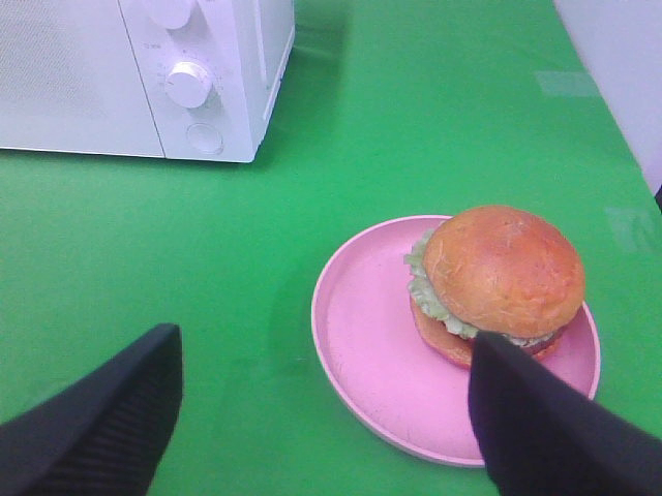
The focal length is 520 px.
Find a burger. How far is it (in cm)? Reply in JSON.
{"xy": [502, 273], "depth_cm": 32.4}
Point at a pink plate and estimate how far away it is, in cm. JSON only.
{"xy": [362, 352], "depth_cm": 39.1}
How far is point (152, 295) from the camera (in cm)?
43.2
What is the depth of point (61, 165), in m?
0.54
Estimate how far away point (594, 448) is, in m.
0.08
